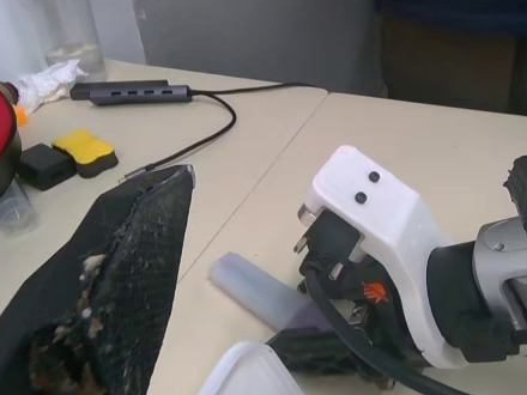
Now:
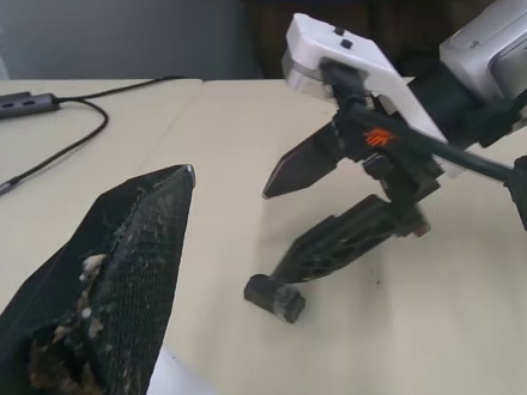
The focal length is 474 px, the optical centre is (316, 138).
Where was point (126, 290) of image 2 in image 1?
on the gripper
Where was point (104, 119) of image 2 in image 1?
[232, 118]
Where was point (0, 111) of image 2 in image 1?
[141, 97]
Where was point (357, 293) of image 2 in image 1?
hidden
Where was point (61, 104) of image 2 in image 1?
[194, 97]
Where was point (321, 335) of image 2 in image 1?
out of view
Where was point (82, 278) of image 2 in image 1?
on the gripper
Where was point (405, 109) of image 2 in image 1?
moved
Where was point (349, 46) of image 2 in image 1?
moved
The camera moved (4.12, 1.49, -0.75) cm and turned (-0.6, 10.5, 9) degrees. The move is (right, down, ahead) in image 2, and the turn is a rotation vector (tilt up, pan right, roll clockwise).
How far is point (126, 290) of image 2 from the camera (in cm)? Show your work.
Match in image 1: it moves with the camera, so can't triangulate
Depth by eye ~ 6.7 cm
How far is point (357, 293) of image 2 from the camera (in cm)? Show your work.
Match in image 1: hidden, so can't triangulate
Depth by eye ~ 29.5 cm
